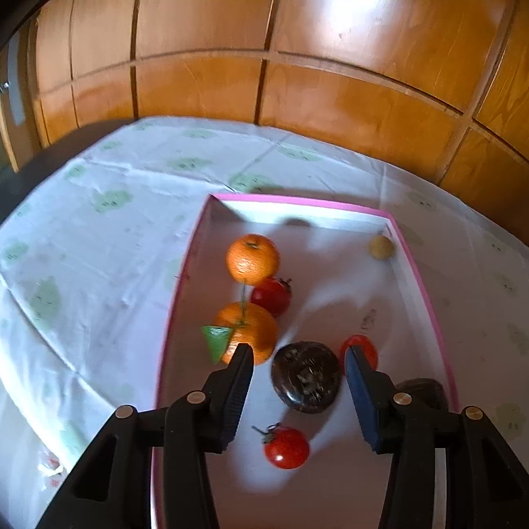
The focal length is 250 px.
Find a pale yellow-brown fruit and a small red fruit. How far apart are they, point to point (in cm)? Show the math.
Pale yellow-brown fruit: at (382, 248), depth ~ 22.5 cm
Small red fruit: at (271, 292), depth ~ 16.6 cm
Difference in the image plane ~ 10.4 cm
Depth difference = 22.5 - 16.6 = 5.9 cm
Distance = sqrt(difference in the image plane**2 + depth difference**2) = sqrt(10.4**2 + 5.9**2) = 12.0 cm
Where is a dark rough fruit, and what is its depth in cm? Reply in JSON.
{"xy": [305, 372], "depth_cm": 13.2}
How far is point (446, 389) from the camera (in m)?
0.143
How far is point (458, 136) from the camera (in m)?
0.326
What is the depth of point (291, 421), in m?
0.139
